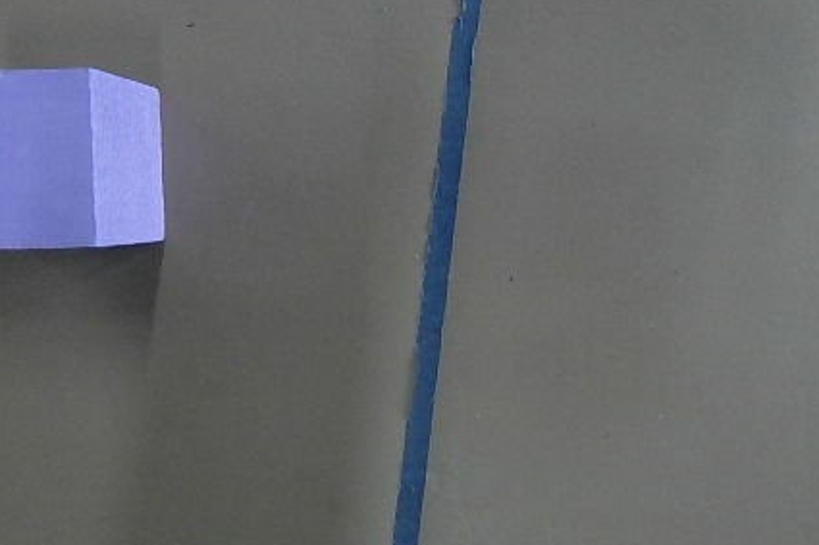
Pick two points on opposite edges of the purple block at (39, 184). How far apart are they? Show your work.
Real size ≈ 5.9 cm
Edges: (36, 70), (41, 249)
Apparent size = √((41 − 36)² + (249 − 70)²) = 179 px
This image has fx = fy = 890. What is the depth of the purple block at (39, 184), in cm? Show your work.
Distance from the camera = focal length × real size ÷ apparent size = 890 × 5.9 ÷ 179 = 29.3 cm
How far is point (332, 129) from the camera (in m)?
0.353
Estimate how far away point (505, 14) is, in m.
0.353
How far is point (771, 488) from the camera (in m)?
0.353
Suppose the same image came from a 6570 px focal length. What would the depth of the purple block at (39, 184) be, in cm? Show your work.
Distance from the camera = focal length × real size ÷ apparent size = 6570 × 5.9 ÷ 179 = 216.6 cm
